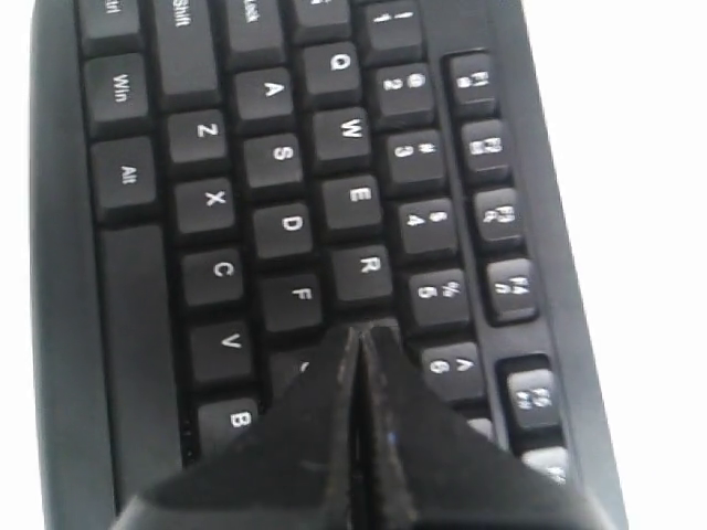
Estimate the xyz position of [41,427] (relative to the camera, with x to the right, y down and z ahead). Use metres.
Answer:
(-0.079, 0.047, 0.139)

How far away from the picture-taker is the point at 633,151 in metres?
0.17

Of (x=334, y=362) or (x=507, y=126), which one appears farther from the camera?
(x=507, y=126)

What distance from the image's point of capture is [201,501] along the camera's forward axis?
2.07 inches

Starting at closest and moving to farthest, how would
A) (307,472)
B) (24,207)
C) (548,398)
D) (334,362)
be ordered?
1. (307,472)
2. (334,362)
3. (548,398)
4. (24,207)

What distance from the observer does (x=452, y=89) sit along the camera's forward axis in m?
0.15

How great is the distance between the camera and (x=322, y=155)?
0.475ft

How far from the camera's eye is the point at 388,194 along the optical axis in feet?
0.48

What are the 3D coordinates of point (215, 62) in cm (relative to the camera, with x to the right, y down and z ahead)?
(-3.7, -4.9, 14.8)

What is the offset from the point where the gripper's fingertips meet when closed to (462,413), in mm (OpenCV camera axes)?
(26, 10, 19)

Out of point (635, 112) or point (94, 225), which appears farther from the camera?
point (635, 112)

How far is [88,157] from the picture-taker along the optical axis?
0.15 meters

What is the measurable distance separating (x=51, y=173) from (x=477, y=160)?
0.11m

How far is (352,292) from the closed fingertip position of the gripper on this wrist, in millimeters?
29

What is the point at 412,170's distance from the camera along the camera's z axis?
0.475 feet

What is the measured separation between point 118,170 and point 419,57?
0.09 m

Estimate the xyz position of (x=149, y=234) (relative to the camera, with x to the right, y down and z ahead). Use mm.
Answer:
(-52, -2, 141)

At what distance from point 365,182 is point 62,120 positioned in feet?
0.27

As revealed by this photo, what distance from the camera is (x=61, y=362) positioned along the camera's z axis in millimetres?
139

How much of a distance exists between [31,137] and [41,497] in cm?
9.7

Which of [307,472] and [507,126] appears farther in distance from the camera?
[507,126]

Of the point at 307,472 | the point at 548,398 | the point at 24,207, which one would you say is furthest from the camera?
the point at 24,207

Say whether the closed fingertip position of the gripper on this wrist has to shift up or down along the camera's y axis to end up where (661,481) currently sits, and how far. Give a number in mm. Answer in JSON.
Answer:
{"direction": "down", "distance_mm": 35}

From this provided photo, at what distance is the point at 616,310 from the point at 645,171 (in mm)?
44

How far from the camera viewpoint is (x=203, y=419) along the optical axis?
0.442 ft

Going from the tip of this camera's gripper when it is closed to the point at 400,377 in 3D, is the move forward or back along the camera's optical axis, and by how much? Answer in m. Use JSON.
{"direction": "back", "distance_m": 0.028}
